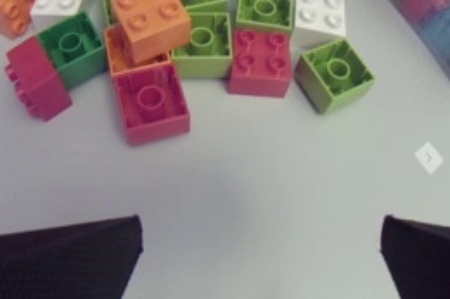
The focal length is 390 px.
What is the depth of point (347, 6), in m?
0.264
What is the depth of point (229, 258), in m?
0.178
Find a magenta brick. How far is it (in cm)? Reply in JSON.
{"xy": [257, 76], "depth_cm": 20.2}
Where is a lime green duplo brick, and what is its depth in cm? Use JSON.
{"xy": [334, 76], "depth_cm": 20.8}
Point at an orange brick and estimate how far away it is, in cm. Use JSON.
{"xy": [149, 12], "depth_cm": 17.8}
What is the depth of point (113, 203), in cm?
17.9
